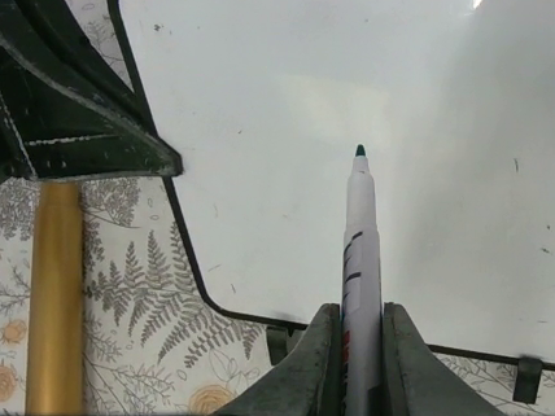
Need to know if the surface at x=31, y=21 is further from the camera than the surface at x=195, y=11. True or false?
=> true
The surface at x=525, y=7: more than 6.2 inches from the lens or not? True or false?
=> true
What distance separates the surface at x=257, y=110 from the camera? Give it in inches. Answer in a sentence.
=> The camera is separated from the surface at x=257, y=110 by 10.7 inches.
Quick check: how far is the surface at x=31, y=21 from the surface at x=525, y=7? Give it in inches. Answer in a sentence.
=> The direct distance between the surface at x=31, y=21 and the surface at x=525, y=7 works out to 9.5 inches.
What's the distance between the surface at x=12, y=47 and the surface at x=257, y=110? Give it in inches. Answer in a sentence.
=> The straight-line distance between the surface at x=12, y=47 and the surface at x=257, y=110 is 4.7 inches.
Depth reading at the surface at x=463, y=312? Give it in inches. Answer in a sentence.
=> The surface at x=463, y=312 sits 11.7 inches from the camera.
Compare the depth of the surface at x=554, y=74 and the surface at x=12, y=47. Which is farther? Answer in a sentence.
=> Between the surface at x=554, y=74 and the surface at x=12, y=47, the greater distance from the camera belongs to the surface at x=12, y=47.
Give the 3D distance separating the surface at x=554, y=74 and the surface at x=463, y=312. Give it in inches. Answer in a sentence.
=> The direct distance between the surface at x=554, y=74 and the surface at x=463, y=312 works out to 5.6 inches.
